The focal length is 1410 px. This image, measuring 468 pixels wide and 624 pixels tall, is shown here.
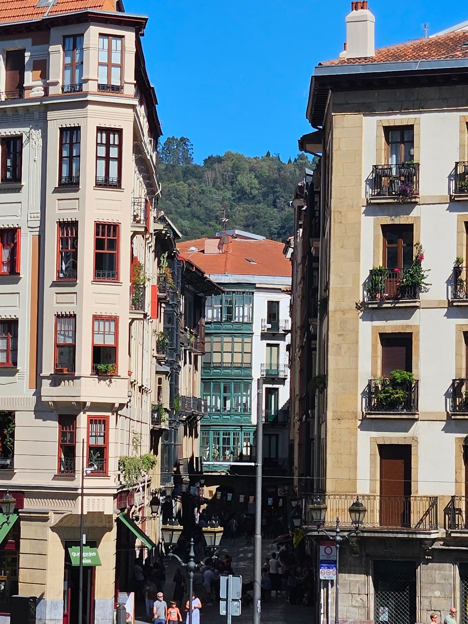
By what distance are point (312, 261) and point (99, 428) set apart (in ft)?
56.6

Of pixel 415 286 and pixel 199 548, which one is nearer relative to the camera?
pixel 415 286

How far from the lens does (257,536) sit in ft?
127

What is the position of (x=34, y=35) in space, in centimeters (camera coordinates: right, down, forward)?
(-722, -1002, 5045)

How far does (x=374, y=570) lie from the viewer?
4383 centimetres

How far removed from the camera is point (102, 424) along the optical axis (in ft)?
161

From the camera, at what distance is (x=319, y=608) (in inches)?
1759

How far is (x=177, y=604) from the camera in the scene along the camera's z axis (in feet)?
175

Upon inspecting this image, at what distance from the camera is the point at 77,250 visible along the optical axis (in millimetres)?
48875

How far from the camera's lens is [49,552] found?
157ft

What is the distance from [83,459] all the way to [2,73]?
14.4m

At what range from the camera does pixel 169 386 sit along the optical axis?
77.6m

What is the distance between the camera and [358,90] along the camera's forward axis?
45.4 metres

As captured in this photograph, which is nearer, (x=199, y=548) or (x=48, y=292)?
(x=48, y=292)

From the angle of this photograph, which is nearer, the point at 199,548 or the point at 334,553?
the point at 334,553

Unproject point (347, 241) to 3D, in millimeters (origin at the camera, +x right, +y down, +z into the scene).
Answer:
(3644, -2252, 45193)

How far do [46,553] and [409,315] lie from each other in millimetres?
14790

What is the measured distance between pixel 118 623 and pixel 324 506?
28.3 feet

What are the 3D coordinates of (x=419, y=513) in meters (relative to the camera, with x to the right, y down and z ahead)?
(5.64, 6.13, 43.24)

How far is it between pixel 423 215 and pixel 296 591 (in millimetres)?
17597

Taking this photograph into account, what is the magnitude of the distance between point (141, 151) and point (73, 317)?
11018 mm
